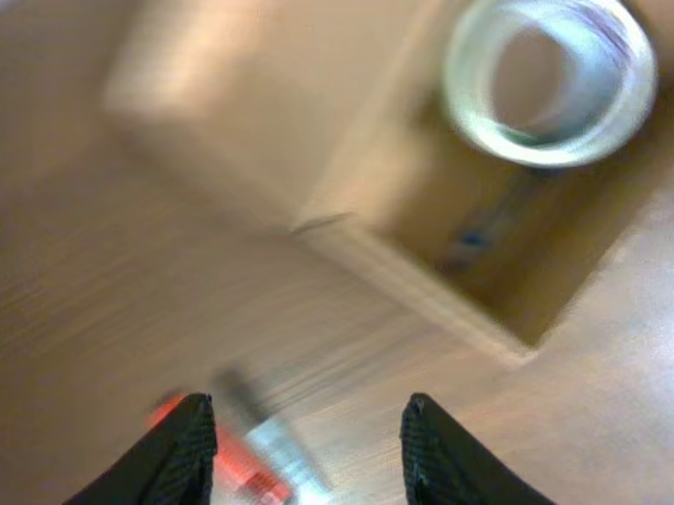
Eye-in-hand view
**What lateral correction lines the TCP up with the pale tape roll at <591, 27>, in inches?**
About 6.2 inches right, I think.

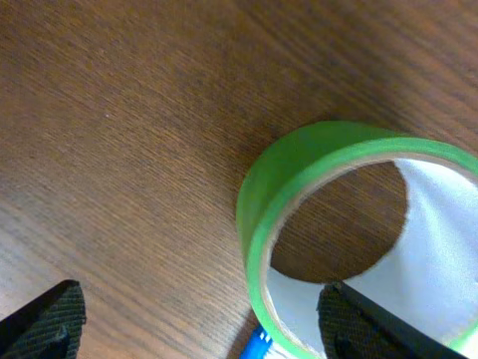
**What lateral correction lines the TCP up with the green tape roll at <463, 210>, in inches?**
About 3.6 inches right, I think.

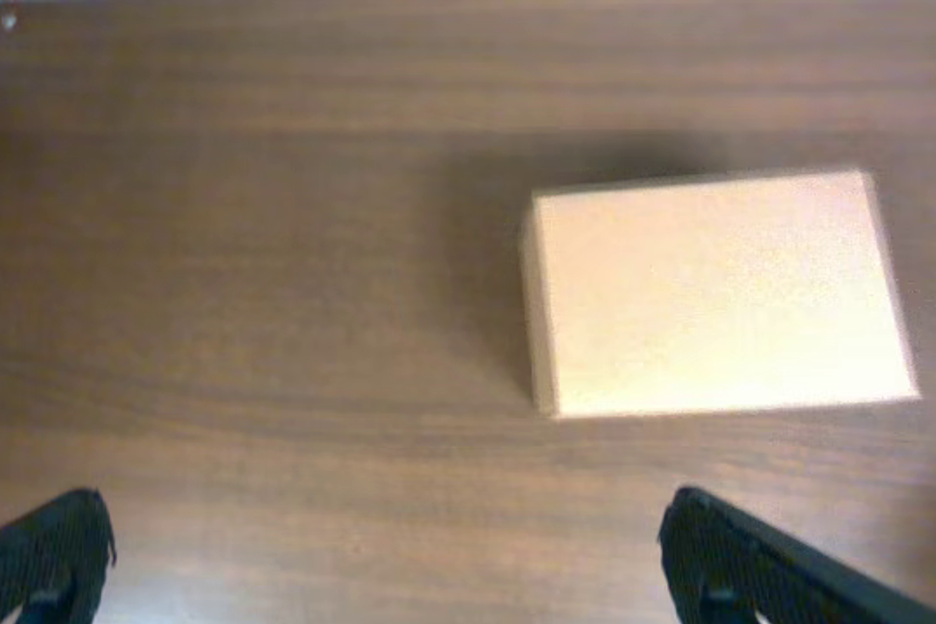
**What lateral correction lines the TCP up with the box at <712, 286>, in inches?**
About 7.3 inches right, I think.

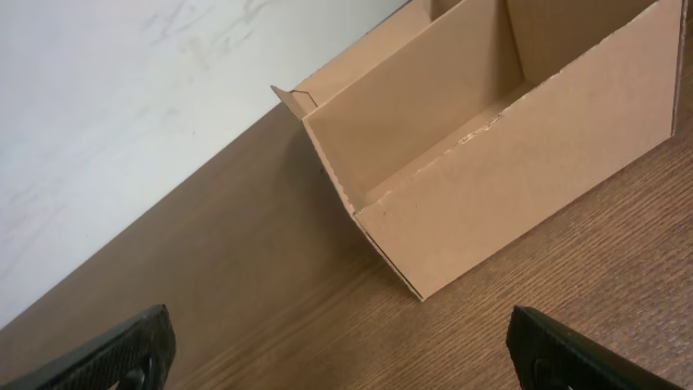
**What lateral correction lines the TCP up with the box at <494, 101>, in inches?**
About 5.5 inches right, I think.

